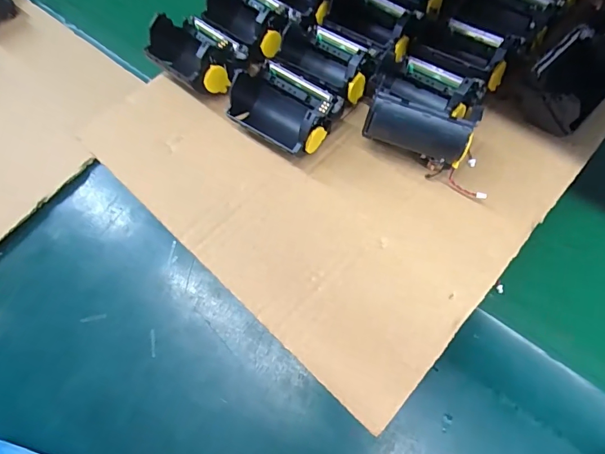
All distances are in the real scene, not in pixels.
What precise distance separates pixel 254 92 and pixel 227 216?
10.0 cm

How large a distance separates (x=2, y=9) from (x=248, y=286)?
1.266 feet

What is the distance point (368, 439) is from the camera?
0.270m

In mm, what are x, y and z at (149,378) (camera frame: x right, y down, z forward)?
(-109, 108, 289)

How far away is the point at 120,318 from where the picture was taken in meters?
0.306

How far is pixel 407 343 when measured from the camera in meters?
0.243

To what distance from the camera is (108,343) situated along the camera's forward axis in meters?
0.298

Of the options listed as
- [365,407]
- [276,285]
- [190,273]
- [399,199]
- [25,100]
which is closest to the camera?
[365,407]

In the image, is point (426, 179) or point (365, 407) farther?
point (426, 179)

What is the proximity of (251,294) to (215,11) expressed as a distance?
23.5 centimetres

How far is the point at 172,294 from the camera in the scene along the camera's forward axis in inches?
12.21

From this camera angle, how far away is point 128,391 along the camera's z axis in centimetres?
28.6

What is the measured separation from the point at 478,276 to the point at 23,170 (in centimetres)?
51.6

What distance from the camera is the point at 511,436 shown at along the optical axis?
0.882 ft

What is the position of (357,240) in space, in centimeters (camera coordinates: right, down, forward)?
(3.6, 0.9, 26.6)

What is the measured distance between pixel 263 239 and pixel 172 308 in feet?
0.321

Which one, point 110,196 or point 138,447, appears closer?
point 138,447

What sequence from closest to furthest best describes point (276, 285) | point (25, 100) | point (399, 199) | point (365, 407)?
point (365, 407), point (276, 285), point (399, 199), point (25, 100)

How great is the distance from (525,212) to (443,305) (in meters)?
0.091

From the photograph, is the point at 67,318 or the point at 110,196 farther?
the point at 110,196

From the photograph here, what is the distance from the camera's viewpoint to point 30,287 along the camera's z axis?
316mm

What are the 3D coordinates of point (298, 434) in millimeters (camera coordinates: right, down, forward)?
(-3, 139, 274)

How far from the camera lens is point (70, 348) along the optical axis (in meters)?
0.299
